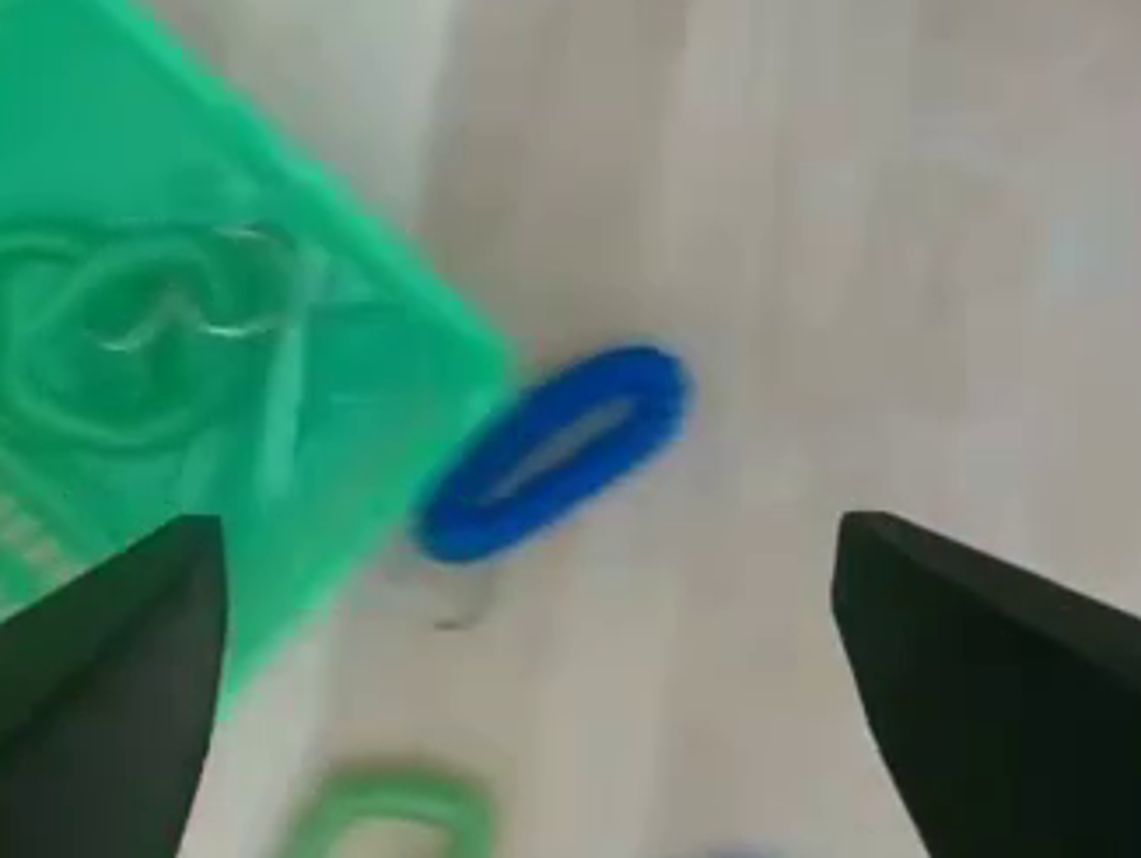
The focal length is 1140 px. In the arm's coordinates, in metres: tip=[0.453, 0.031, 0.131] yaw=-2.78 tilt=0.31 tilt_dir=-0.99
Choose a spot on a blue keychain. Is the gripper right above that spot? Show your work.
Blue keychain: at (481, 523)
Where the gripper would land: (508, 418)
Offset right in the picture ≈ -0.006 m
Offset up in the picture ≈ -0.022 m
Picture right, in the arm's axes = (cos(yaw), sin(yaw)) = (cos(-2.78), sin(-2.78)) = (-0.935, -0.354)
Picture up, in the arm's axes = (-sin(yaw), cos(yaw)) = (0.354, -0.935)
Move = offset right * picture right + offset up * picture up = -0.006 * (-0.935, -0.354) + (-0.022) * (0.354, -0.935) = (-0.002, 0.023) m
Goal = tip + move = (0.453, 0.031) + (-0.002, 0.023) = (0.451, 0.054) m
Length of the move = sqrt((-0.002)^2 + 0.023^2) = 0.023 m
Lined up (within 0.02 m)? 0.023 >= 0.02, so no
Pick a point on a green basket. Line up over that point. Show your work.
Green basket: at (12, 320)
Where the gripper would land: (508, 418)
Offset right in the picture ≈ -0.110 m
Offset up in the picture ≈ 0.020 m
Picture right, in the arm's axes = (cos(yaw), sin(yaw)) = (cos(-2.78), sin(-2.78)) = (-0.935, -0.354)
Picture up, in the arm's axes = (-sin(yaw), cos(yaw)) = (0.354, -0.935)
Move = offset right * picture right + offset up * picture up = -0.110 * (-0.935, -0.354) + 0.020 * (0.354, -0.935) = (0.110, 0.020) m
Goal = tip + move = (0.453, 0.031) + (0.110, 0.020) = (0.563, 0.051) m
Length of the move = sqrt(0.110^2 + 0.020^2) = 0.112 m
Already lined up (within 0.02 m)? 0.112 >= 0.02, so no
